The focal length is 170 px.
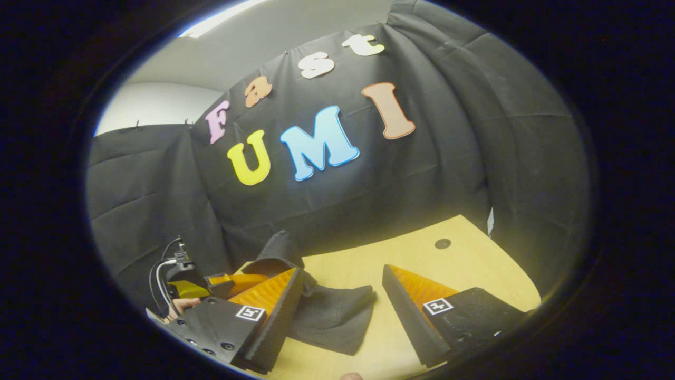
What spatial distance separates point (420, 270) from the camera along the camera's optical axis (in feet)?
1.251

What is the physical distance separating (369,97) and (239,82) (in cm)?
95.0

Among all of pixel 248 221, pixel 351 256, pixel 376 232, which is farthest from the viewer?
pixel 248 221

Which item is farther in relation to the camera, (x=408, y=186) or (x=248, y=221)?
(x=248, y=221)

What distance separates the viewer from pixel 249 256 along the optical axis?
1.027 metres

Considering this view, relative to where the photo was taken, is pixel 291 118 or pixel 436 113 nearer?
pixel 436 113

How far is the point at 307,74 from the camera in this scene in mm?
658

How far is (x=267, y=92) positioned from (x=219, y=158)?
58.0 cm

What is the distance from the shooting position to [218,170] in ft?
3.073

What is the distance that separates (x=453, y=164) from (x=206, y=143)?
1.575 metres

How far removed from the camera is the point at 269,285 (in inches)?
4.15

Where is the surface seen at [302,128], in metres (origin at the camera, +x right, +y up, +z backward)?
(-0.165, 0.350, -0.724)

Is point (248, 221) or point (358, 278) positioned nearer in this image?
point (358, 278)

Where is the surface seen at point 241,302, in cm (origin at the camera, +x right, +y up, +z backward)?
(-6.4, -8.0, -7.5)

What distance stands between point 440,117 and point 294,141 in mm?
680

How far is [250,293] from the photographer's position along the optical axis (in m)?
0.090

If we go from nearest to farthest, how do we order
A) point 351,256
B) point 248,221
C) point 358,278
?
1. point 358,278
2. point 351,256
3. point 248,221

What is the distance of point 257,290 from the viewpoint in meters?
0.096

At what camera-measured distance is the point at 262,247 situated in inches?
37.90

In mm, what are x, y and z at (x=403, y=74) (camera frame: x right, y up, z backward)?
(307, 645, -558)

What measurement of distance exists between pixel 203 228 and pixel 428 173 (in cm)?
153.8

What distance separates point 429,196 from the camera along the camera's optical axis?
2.219ft

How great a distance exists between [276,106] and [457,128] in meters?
0.897
